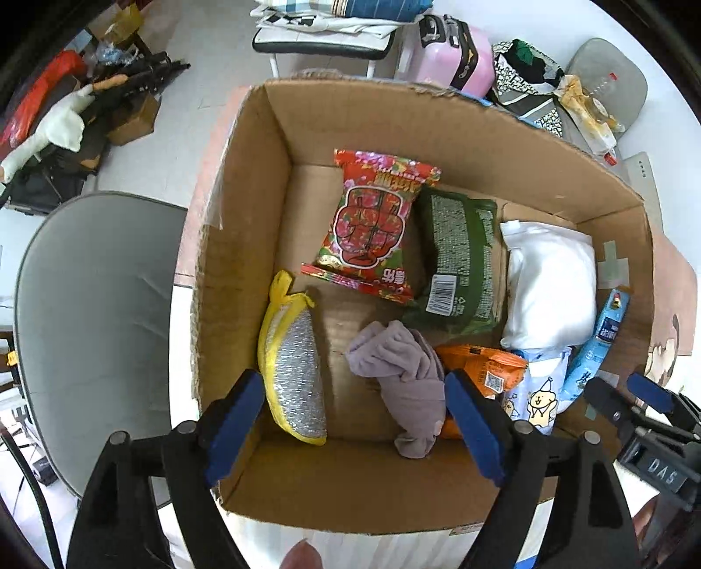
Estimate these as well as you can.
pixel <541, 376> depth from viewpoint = 195 millimeters.
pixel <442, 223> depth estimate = 192 millimeters.
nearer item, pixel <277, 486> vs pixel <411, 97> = Pixel <411, 97>.
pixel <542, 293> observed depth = 171 millimeters.
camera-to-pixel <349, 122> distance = 151 millimeters.
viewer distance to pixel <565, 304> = 168 millimeters.
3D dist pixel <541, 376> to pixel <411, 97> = 245 millimeters.
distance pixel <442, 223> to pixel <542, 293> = 98 millimeters.
